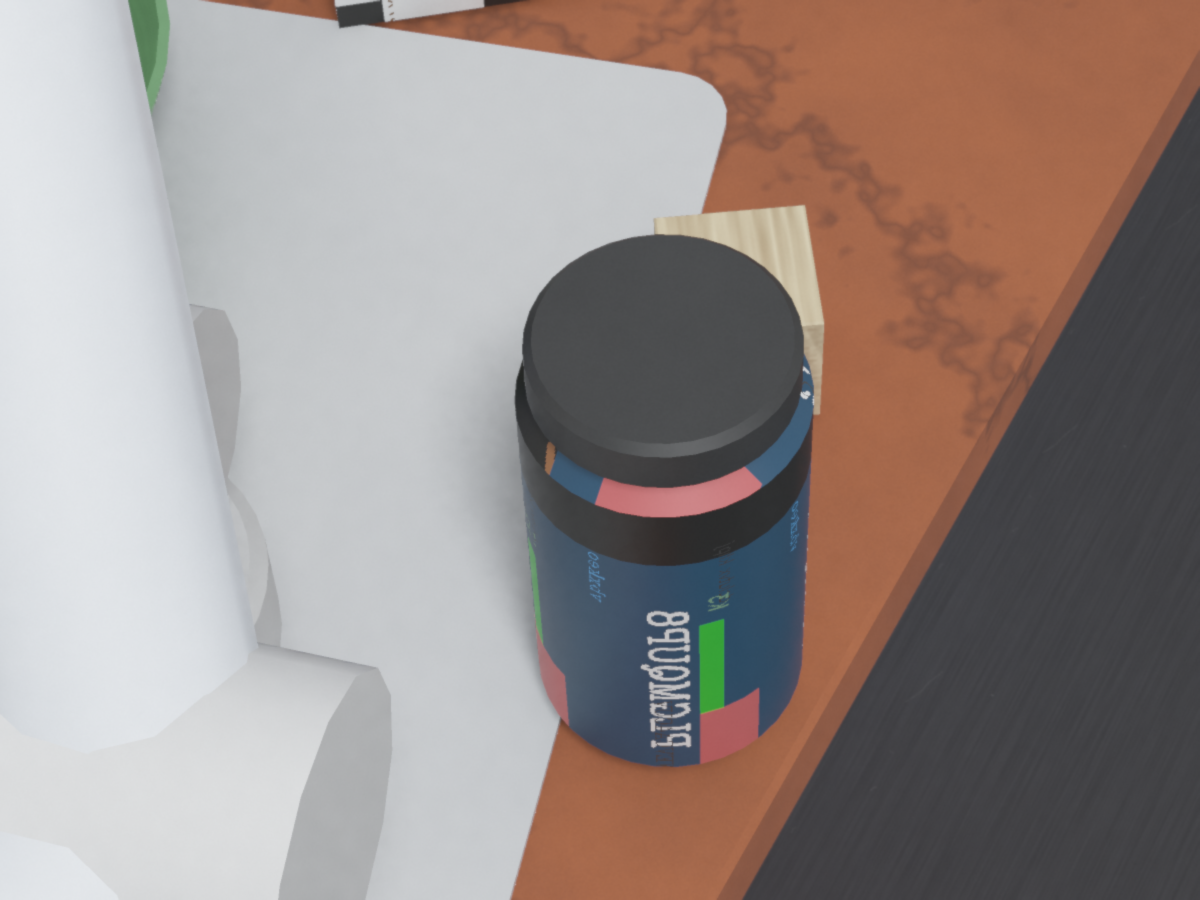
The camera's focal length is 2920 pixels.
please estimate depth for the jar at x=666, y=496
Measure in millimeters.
612mm.

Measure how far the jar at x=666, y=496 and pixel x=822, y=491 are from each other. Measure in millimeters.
149mm.

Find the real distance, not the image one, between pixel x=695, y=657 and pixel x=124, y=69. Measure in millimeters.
239mm.

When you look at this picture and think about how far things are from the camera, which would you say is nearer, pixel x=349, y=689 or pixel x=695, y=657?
Pixel x=349, y=689.

